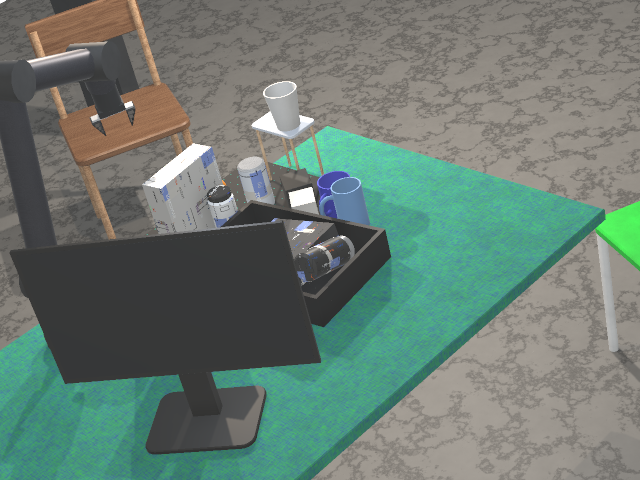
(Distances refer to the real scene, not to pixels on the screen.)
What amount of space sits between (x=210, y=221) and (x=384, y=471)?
3.324 feet

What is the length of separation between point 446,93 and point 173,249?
10.701 feet

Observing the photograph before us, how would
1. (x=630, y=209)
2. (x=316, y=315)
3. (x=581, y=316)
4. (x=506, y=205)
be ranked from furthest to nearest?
(x=581, y=316) → (x=630, y=209) → (x=506, y=205) → (x=316, y=315)

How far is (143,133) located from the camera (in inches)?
180.14

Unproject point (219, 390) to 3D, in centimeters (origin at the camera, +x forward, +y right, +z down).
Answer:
(250.6, -19.9, 29.8)

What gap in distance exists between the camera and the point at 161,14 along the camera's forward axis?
670.5 centimetres

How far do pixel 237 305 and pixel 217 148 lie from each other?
10.263 ft

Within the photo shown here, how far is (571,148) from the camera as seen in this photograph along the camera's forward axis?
4.752 m

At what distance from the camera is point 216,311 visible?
2.284 m

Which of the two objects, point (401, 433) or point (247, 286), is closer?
point (247, 286)

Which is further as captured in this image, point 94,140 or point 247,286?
point 94,140

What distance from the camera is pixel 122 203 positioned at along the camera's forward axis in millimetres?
5129

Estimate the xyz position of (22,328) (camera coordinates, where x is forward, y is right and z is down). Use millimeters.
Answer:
(4537, -1066, 317)

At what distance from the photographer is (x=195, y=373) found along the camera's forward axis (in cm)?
239.1

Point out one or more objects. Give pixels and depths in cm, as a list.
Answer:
- monitor [176,321]: 230.9 cm
- can [255,180]: 299.2 cm

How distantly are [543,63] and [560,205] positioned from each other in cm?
267.0

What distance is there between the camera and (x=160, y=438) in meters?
2.424

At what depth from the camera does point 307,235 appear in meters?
2.766
